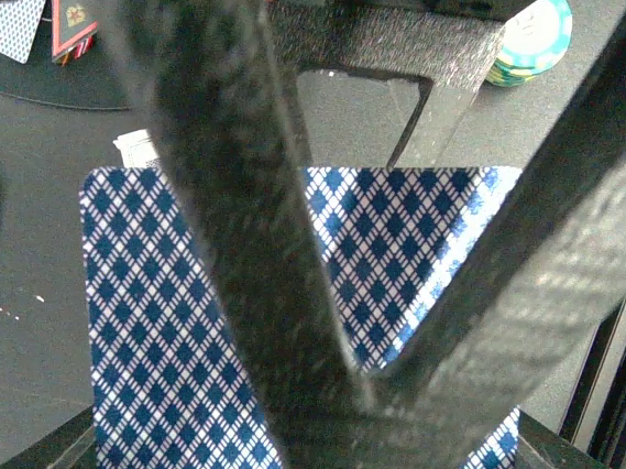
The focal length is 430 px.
Prompt: Compute the norm of the vector from the surface at column 353, row 284 to the surface at column 536, row 417. Use millimeters.
Response: 228 millimeters.

Prompt: Compute the norm of the vector from the surface at column 72, row 461 to the surface at column 290, row 15. Use millimeters.
Response: 101 millimeters.

Prompt: Compute the norm of the vector from the surface at column 617, row 383 to the surface at column 246, row 438. Use millimeters.
Response: 253 millimeters.

Prompt: Tell me the distance from the viewpoint to the surface at column 617, row 383. Use millimeters.
Response: 236 millimeters.

Prompt: Has the surface at column 353, row 284 got more than 30 millimeters of space between it and the camera?
Response: Yes.

Prompt: Report the depth value at the surface at column 290, row 15. Use millimeters.
Response: 106 millimeters.

Prompt: What's the camera's distance to the surface at column 246, row 438 (millimeters)?
Response: 63 millimeters.

